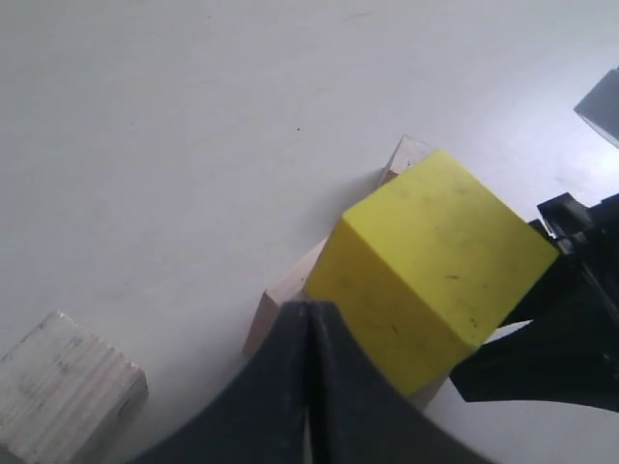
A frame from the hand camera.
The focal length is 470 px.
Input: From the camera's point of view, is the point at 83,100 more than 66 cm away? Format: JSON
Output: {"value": false}
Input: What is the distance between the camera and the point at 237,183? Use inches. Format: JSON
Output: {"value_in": 13.1}
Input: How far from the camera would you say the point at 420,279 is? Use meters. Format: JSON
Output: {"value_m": 0.153}
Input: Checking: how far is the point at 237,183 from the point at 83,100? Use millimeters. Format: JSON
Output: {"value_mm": 126}
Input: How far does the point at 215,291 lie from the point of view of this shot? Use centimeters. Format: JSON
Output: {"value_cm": 28.5}
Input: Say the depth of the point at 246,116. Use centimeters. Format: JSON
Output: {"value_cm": 37.0}
